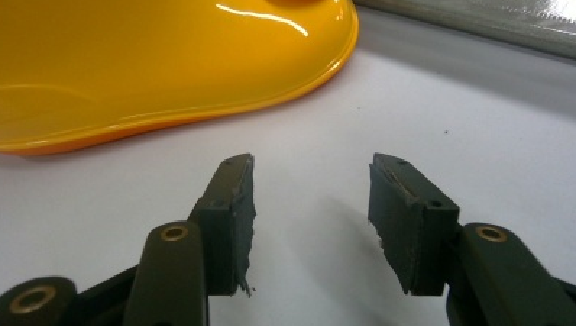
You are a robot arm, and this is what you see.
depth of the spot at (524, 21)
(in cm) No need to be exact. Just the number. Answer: 17
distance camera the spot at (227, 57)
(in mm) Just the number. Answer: 152
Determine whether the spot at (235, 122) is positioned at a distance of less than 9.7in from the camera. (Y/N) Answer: Y
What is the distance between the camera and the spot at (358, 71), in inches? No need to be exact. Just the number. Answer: 7
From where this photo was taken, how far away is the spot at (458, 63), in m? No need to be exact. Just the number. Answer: 0.17
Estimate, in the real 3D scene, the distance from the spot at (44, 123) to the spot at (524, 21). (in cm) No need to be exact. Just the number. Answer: 25
